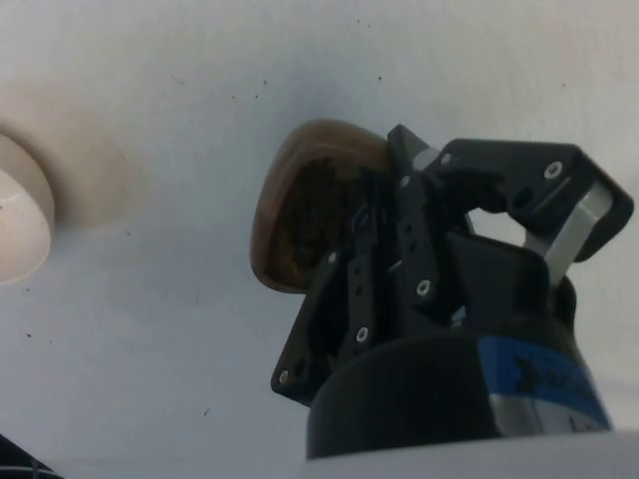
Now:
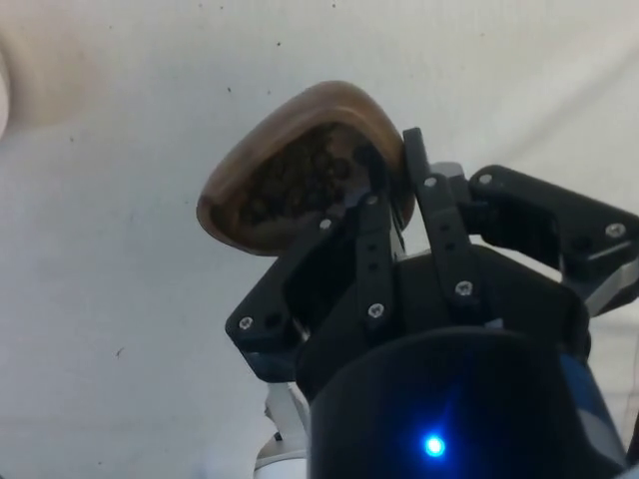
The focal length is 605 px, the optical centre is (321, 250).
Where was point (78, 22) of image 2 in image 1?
[112, 128]
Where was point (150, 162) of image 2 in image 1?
[206, 248]
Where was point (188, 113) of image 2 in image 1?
[237, 200]
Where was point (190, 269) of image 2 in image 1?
[263, 340]
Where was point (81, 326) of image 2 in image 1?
[166, 394]
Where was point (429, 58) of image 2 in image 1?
[500, 118]
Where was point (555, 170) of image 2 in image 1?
out of view
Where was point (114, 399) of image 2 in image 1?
[208, 453]
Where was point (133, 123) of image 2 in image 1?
[183, 214]
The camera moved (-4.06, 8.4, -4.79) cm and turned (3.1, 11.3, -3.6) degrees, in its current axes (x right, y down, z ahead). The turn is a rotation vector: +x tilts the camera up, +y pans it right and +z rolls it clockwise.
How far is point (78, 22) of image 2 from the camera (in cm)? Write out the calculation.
Match in image 1: (112, 128)
Lens distortion: small
Corrected for the turn = (112, 128) rotated by (-3.1, -11.3, 3.6) degrees = (-22, 134)
Shift in y = 134 - 22 = 112 px
Pixels from centre = 134 - 250 = -116 px
Depth = (focal length · move down - pixels from centre · move ahead) / shift = (605 · 8.4 - (-116) · (-4.79)) / 112 = (5082 - 555.64) / 112 = 4526.36 / 112 = 40.4 cm
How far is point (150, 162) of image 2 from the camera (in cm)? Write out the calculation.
Match in image 1: (206, 248)
Lens distortion: small
Corrected for the turn = (206, 248) rotated by (-3.1, -11.3, 3.6) degrees = (75, 270)
Shift in y = 270 - 162 = 108 px
Pixels from centre = 270 - 250 = 20 px
Depth = (focal length · move down - pixels from centre · move ahead) / shift = (605 · 8.4 - 20 · (-4.79)) / 108 = (5082 - (-95.8)) / 108 = 5177.8 / 108 = 47.9 cm
